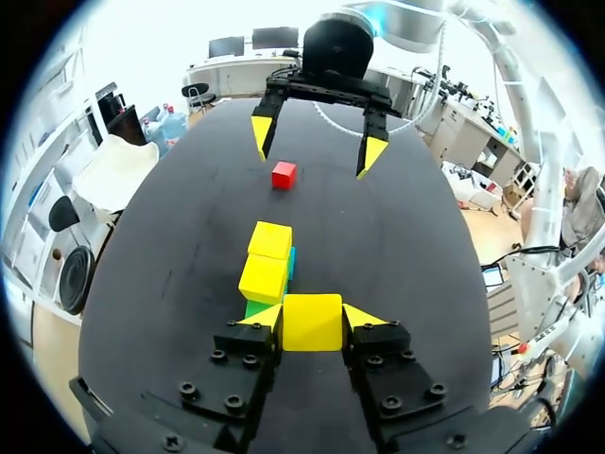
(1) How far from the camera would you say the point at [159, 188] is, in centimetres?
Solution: 29.7 cm
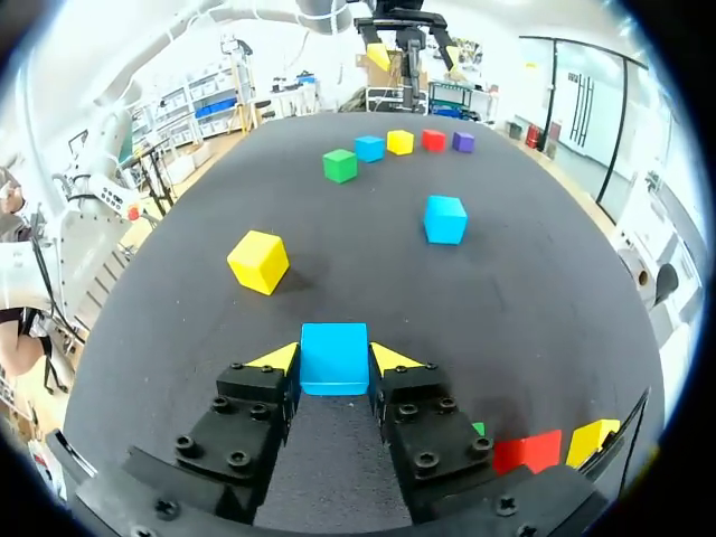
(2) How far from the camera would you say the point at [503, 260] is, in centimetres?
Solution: 17.6 cm
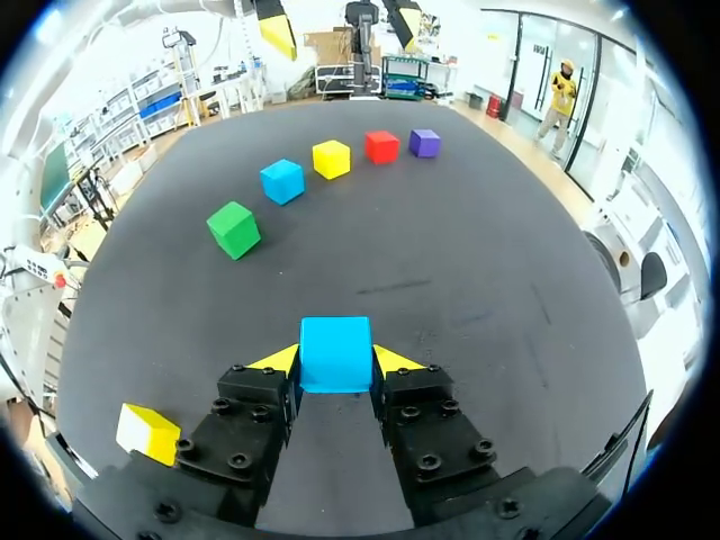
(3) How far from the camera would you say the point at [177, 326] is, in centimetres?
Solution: 14.2 cm
